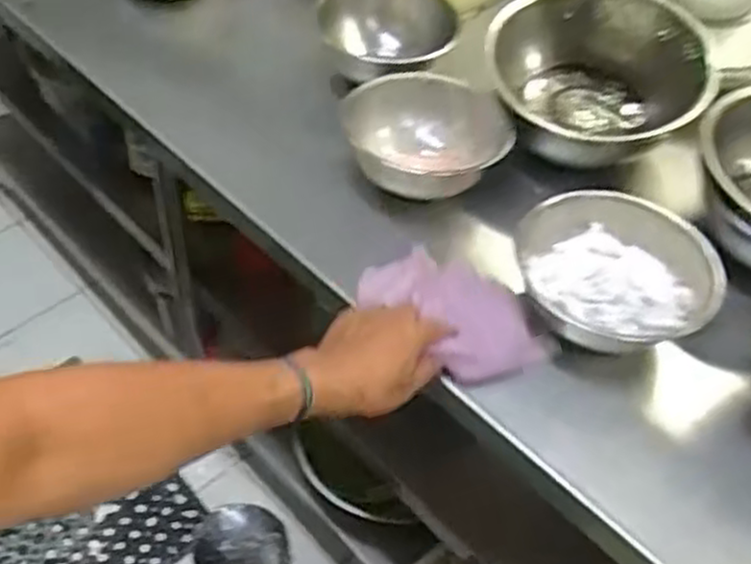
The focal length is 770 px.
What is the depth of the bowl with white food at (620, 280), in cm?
69.5
